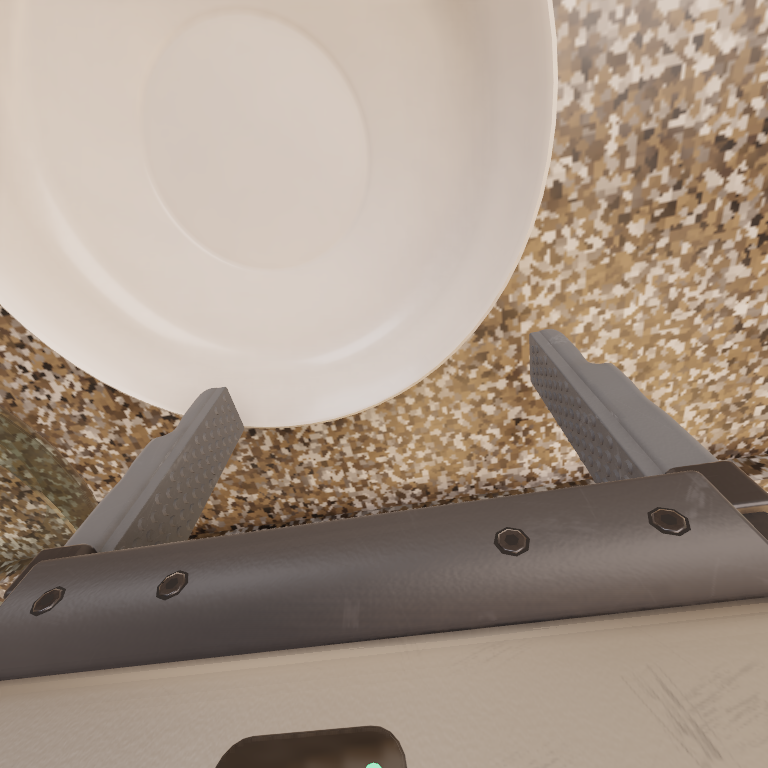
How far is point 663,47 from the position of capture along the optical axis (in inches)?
6.37

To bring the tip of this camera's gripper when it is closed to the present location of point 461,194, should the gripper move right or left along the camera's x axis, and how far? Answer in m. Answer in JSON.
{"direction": "right", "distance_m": 0.035}

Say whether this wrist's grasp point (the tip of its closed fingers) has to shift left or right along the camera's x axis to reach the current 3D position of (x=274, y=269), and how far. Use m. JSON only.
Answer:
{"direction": "left", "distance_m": 0.051}

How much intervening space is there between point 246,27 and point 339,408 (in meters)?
0.152

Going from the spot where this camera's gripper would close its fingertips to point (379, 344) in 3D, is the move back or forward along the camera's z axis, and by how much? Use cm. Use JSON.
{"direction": "forward", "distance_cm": 4.4}

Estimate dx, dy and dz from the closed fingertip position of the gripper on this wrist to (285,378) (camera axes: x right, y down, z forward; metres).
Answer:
(-0.046, -0.002, 0.050)

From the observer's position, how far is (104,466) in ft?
0.877

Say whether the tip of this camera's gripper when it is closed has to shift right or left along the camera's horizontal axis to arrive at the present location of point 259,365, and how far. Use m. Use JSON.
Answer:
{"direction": "left", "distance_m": 0.060}

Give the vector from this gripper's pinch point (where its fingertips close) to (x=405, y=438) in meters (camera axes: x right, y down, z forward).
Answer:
(0.016, 0.034, 0.103)

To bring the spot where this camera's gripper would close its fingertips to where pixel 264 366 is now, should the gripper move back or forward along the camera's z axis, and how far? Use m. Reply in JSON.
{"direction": "forward", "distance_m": 0.053}

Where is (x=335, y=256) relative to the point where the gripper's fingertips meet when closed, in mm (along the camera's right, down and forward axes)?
(-21, -60, 40)

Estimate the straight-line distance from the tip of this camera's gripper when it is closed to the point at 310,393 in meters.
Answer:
0.054

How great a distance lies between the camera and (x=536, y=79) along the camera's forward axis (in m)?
0.129

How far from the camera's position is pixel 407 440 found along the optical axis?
10.10 inches

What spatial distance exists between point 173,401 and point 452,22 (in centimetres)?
18.5

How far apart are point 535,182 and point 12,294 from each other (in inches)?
8.02

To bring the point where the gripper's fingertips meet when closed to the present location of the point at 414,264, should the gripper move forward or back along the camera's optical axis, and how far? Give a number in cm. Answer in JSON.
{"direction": "forward", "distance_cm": 3.4}

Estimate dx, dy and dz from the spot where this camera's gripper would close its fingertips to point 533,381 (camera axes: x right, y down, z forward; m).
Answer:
(0.055, -0.001, -0.007)

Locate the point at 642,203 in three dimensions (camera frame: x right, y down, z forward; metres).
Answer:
(0.120, -0.084, 0.190)

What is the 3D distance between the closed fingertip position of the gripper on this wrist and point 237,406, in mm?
78
